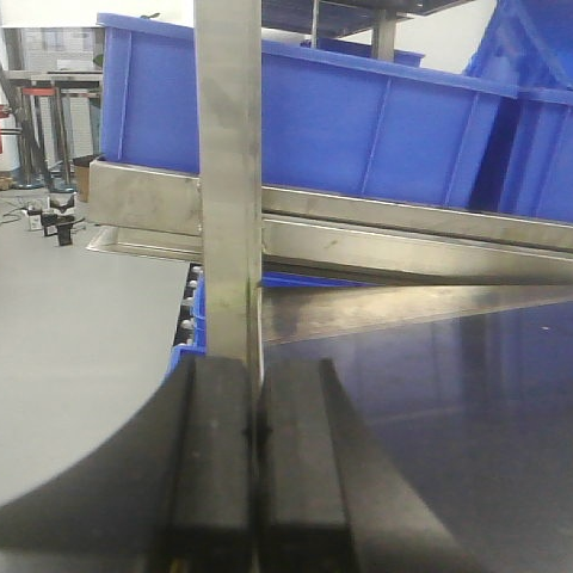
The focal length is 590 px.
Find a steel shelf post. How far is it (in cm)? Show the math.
Pixel: (228, 179)
Endpoints: (201, 201), (260, 200)
Apparent size = √((260 − 201)² + (201 − 200)²) = 59 px
Physical size ≈ 6.1 cm
Distance from the camera = focal length × physical size ÷ apparent size = 590 × 6.1 ÷ 59 = 61.0 cm
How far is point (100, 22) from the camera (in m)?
0.638
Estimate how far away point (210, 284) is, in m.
0.622
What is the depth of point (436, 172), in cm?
69.3
